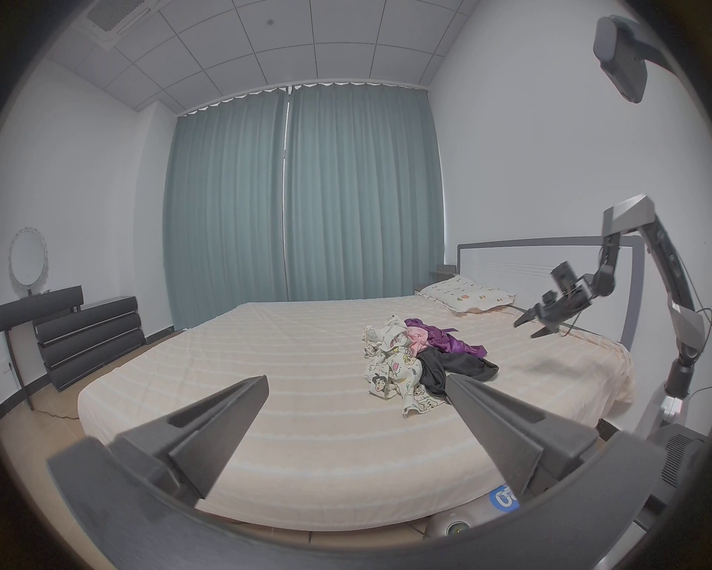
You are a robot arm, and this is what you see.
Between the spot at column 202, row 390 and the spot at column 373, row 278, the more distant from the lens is the spot at column 373, row 278.
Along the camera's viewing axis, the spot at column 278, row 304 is 5 feet out.
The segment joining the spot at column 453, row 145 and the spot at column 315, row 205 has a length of 5 feet.
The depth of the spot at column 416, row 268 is 7 feet.
